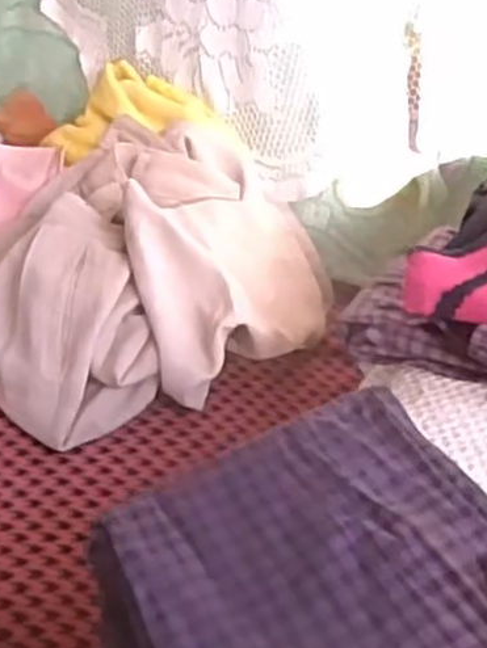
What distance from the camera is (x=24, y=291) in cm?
78.5

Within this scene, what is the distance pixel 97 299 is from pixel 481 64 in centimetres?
38.0

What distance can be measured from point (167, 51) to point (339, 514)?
0.65 meters

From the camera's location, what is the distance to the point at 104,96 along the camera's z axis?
39.24 inches

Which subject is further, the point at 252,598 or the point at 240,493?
the point at 240,493

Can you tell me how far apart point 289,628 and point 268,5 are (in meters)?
0.62

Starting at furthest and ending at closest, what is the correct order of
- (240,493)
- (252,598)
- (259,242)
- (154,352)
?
1. (259,242)
2. (154,352)
3. (240,493)
4. (252,598)

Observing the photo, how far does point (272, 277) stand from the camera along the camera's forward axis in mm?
879

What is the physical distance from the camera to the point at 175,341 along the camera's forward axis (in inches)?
29.90

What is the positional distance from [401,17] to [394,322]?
30.3cm

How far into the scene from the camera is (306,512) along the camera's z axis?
1.601ft

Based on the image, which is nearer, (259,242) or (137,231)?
(137,231)

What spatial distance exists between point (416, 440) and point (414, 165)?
0.40 meters

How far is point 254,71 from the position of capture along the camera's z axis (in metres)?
0.91

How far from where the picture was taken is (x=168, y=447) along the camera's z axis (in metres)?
0.76

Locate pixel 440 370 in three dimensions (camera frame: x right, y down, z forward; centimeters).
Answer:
(13.3, 3.0, 64.6)

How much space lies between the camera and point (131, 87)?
99.1 cm

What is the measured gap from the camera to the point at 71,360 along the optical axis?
2.469ft

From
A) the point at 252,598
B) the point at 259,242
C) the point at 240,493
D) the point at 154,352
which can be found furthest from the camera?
the point at 259,242

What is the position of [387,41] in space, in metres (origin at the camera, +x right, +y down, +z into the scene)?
(0.128, -0.250, 0.810)

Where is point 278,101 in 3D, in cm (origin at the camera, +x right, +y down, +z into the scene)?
(3.5, -21.8, 89.8)

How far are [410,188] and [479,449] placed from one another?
1.189ft

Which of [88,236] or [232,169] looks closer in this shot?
[88,236]
